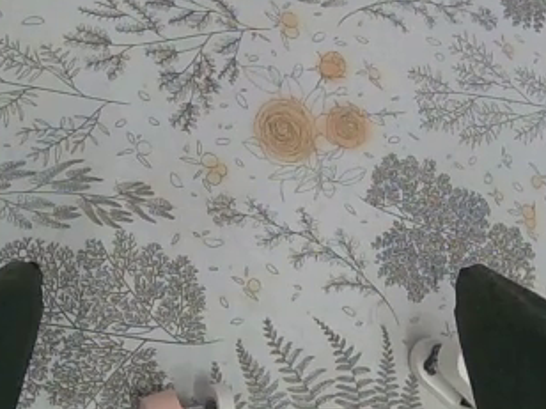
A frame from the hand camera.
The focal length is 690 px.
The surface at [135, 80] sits 372mm from the camera.
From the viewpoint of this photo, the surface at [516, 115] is 474mm away.
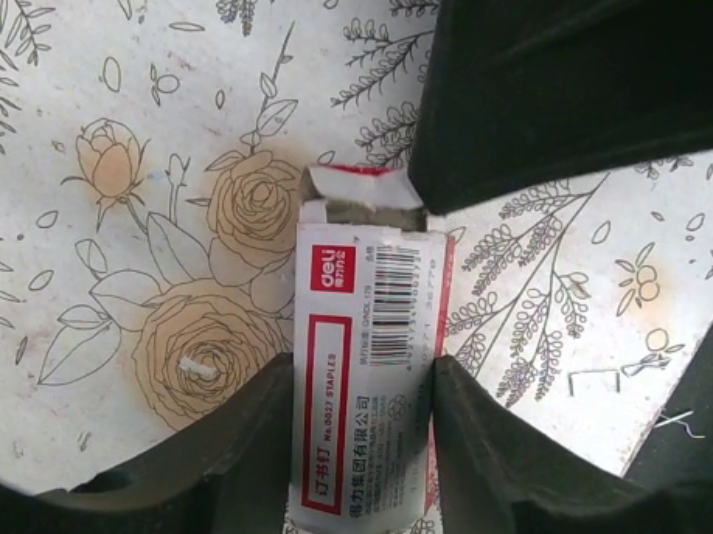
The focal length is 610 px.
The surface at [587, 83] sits 96mm from the camera.
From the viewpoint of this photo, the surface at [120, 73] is 152mm away.
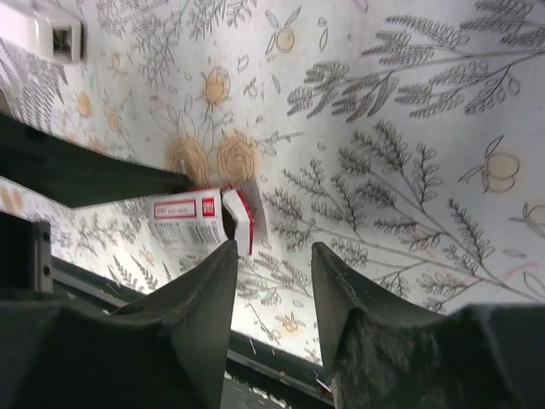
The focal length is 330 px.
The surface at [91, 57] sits 231mm from the camera.
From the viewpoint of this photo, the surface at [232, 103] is 171mm away.
